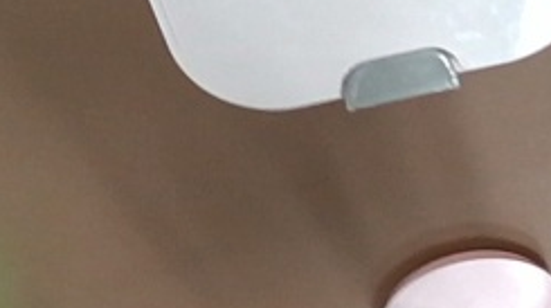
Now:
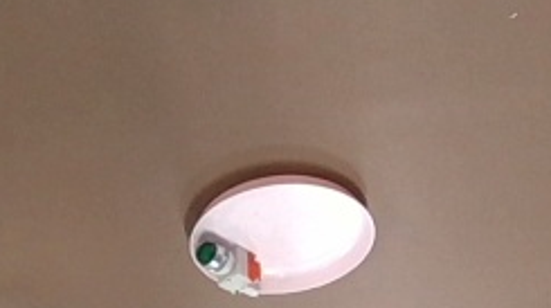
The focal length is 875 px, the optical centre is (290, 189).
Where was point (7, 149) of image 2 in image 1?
[204, 267]
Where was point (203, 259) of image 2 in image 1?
out of view
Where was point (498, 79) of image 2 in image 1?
out of view
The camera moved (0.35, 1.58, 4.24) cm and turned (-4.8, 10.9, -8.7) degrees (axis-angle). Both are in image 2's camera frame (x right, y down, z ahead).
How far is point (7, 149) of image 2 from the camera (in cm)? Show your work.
Same point in image 1: (204, 267)
Lens distortion: small
Without the rotation = (204, 267) rotated by (4.8, -10.9, 8.7) degrees = (26, 168)
Parallax in x = 26 − 7 = 19 px
Pixels from centre = 26 − 290 = -264 px
Depth = (focal length × move right − pixels from centre × move ahead) ÷ parallax = (875 × 0.35 − (-264) × 4.24) ÷ 19 = (306.25 − (-1119.36)) ÷ 19 = 1425.61 ÷ 19 = 75.0 cm
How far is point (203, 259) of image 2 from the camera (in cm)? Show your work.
Same point in image 1: out of view, so can't triangulate
Depth by eye ≈ 87.4 cm
